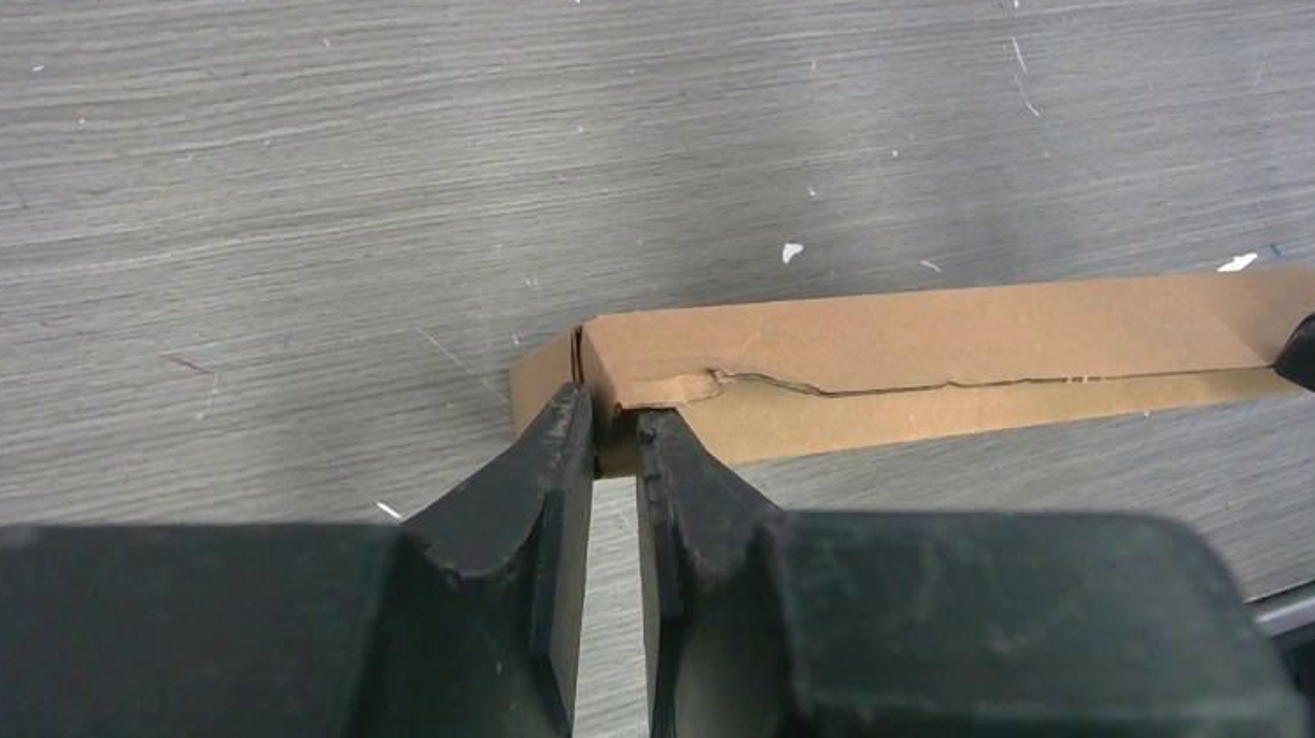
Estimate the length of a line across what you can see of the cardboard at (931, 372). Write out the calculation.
Physical size ≈ 3.3 cm
Edge pixels: (924, 292), (938, 436)
Size in pixels = √((938 − 924)² + (436 − 292)²) = 145 px
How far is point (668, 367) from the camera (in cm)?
15.2
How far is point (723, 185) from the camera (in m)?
0.30
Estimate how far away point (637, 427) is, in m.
0.15
